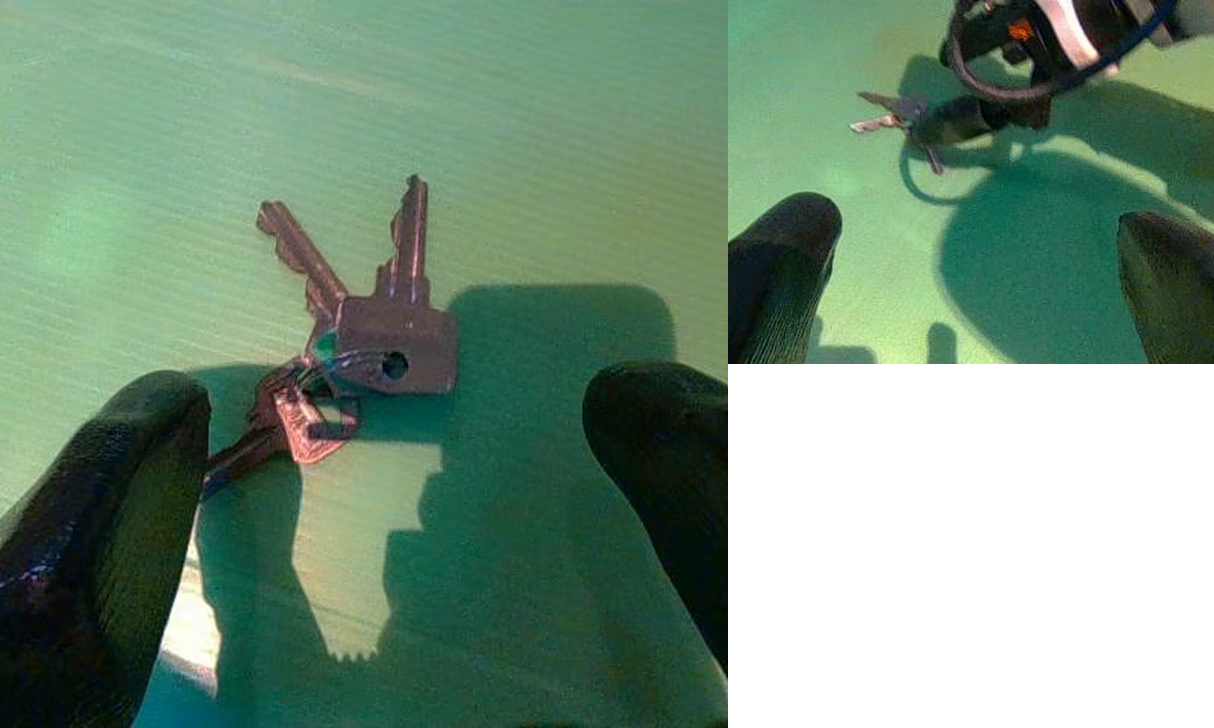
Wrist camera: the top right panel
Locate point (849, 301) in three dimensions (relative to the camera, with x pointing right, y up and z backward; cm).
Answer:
(-6.0, -5.9, -25.2)

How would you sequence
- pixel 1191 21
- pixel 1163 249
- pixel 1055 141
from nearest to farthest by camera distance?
pixel 1163 249 → pixel 1191 21 → pixel 1055 141

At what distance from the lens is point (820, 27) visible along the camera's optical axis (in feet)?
1.234

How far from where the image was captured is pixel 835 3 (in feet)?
1.300

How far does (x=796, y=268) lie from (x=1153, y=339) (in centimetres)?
6.1

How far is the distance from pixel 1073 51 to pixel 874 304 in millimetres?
153

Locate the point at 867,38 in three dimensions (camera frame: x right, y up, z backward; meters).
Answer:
(-0.076, 0.104, -0.372)

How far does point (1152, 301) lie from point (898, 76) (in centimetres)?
28.6

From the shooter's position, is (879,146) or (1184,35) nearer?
(1184,35)

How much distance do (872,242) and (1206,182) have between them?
0.204 m

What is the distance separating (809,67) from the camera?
0.349 metres

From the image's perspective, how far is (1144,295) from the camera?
0.094 m

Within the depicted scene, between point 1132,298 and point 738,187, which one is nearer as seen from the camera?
point 1132,298

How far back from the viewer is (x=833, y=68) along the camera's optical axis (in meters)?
0.350

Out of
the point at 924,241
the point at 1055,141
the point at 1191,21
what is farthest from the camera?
the point at 1055,141

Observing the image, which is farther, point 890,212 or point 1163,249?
point 890,212

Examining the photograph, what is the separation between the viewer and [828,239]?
0.304 feet

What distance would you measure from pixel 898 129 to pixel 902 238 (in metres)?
0.078

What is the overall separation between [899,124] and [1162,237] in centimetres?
25.1

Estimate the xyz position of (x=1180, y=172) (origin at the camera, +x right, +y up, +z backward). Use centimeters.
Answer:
(12.7, 0.6, -32.5)

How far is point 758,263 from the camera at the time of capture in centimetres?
6.9

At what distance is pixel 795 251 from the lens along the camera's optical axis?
74 millimetres

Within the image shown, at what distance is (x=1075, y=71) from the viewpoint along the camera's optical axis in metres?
0.226
